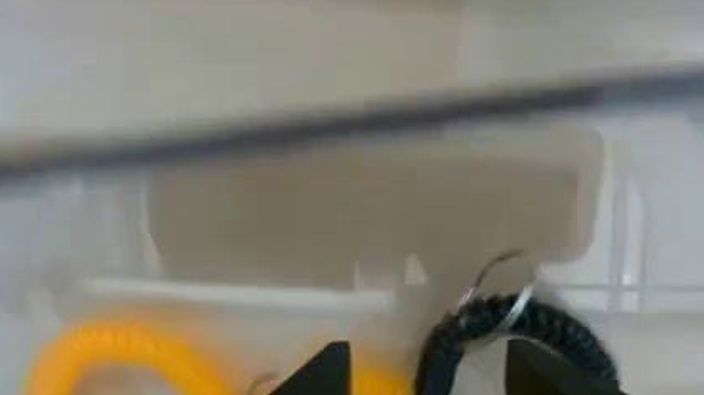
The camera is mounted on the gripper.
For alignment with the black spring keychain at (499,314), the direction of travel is right.
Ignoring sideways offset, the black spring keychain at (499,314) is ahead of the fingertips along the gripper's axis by 3.5cm.
